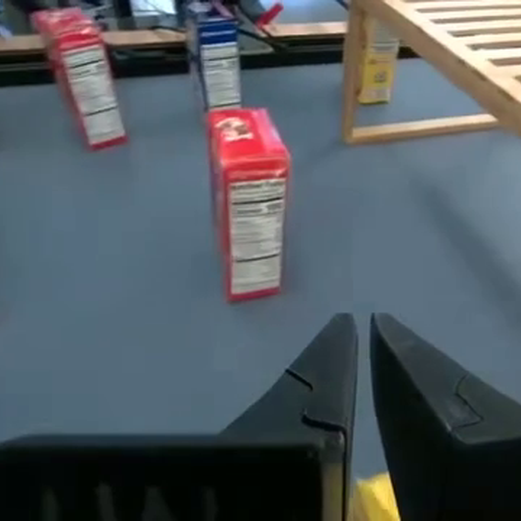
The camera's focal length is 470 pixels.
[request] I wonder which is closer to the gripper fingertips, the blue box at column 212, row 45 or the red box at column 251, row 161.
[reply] The red box
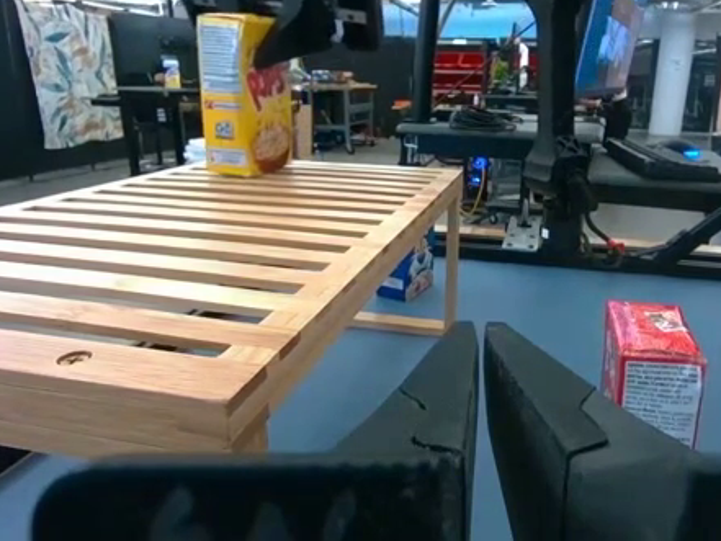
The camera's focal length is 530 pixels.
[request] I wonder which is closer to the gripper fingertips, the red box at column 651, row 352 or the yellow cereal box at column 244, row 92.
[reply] The red box
